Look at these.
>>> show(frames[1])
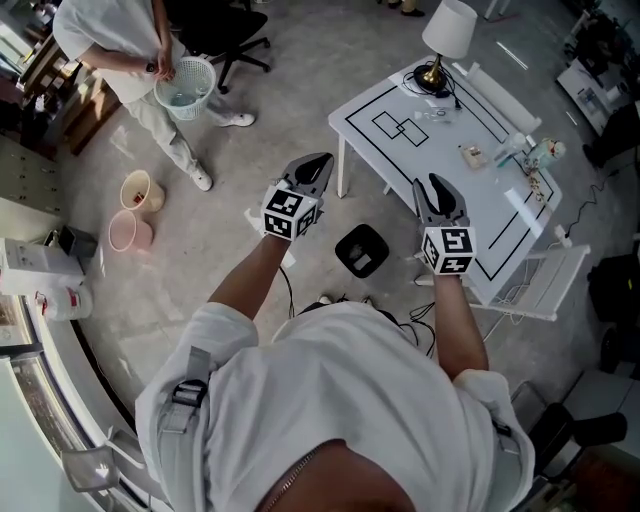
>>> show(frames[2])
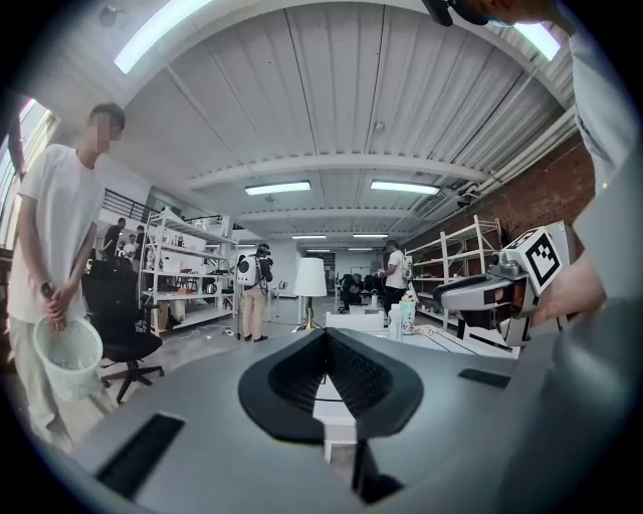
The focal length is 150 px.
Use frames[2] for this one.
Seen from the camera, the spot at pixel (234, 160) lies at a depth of 2.06 meters.
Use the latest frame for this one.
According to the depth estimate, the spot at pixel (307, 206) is 3.93 meters from the camera.
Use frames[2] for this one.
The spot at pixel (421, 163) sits 1.94 meters from the camera.
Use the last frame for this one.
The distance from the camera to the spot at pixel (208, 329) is 2.27 meters.
